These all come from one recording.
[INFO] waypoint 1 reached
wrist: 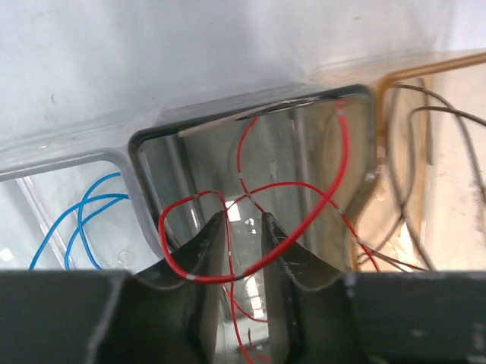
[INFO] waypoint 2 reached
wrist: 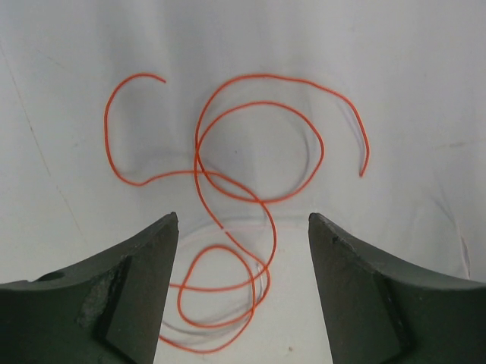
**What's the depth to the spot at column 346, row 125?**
about 20.2 cm

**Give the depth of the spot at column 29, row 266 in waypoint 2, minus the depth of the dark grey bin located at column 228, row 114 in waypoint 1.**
11.3 cm

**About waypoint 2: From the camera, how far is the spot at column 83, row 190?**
about 19.5 cm

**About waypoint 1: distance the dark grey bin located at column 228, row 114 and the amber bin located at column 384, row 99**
about 5.1 cm

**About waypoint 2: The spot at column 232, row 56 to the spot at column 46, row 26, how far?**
about 11.2 cm

